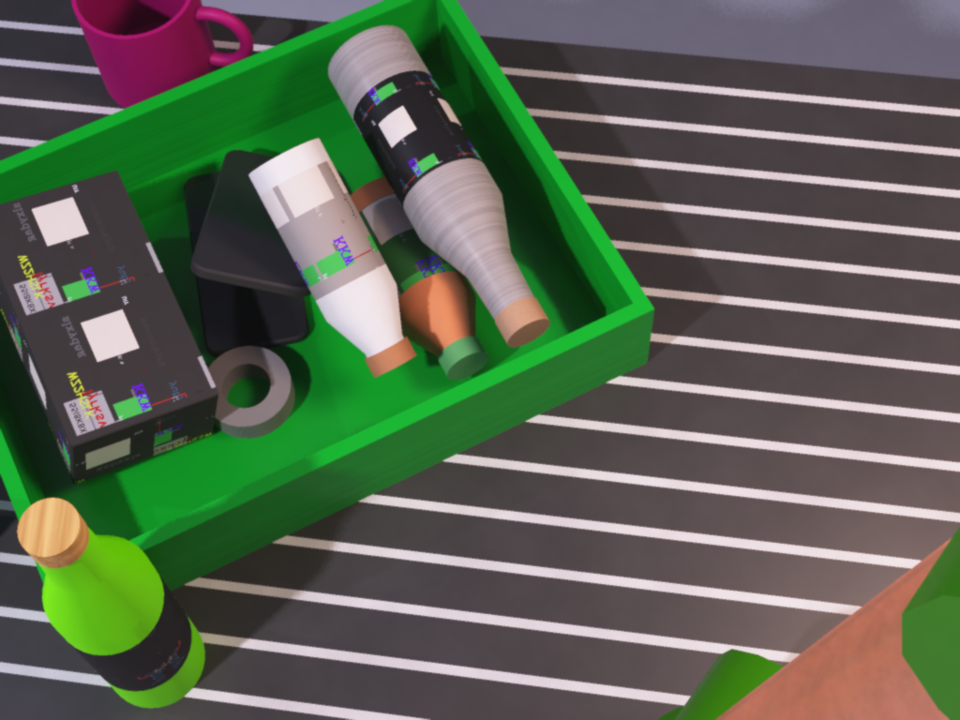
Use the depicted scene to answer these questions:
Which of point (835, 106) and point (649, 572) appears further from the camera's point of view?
point (835, 106)

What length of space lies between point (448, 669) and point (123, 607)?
0.729 ft

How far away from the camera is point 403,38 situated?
102.5 centimetres

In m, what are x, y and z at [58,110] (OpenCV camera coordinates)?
(-0.310, -0.184, 1.136)

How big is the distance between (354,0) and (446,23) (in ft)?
4.102

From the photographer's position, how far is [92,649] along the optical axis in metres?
0.821

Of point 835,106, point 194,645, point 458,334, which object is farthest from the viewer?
point 835,106

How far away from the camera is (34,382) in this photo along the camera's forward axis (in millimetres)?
980

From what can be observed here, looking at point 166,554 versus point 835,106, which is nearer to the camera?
point 166,554

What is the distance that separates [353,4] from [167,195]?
4.140ft

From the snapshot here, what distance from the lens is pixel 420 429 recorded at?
943mm

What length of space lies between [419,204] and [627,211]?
175 mm

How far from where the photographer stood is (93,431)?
36.28 inches

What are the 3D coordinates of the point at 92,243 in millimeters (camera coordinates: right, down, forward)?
(-244, -74, 974)

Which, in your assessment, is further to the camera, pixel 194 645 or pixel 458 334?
pixel 458 334

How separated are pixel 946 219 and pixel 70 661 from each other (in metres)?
0.649

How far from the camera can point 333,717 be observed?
0.927 metres

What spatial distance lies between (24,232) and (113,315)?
0.079m

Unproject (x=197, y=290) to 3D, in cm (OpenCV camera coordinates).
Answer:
(-19.4, -4.8, 106.0)

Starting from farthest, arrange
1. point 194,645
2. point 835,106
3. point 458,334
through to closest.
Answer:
point 835,106 > point 458,334 > point 194,645

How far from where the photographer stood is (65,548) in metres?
0.735

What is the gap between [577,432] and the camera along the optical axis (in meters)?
1.005

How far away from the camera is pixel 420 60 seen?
1.024 meters
